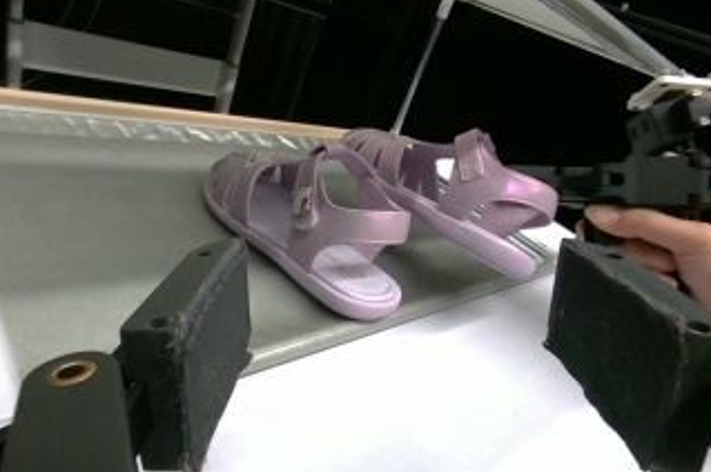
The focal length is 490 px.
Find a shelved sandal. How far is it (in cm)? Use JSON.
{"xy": [324, 239], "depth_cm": 26.1}
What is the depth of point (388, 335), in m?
0.28
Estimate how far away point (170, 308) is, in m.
0.07
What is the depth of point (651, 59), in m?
0.32
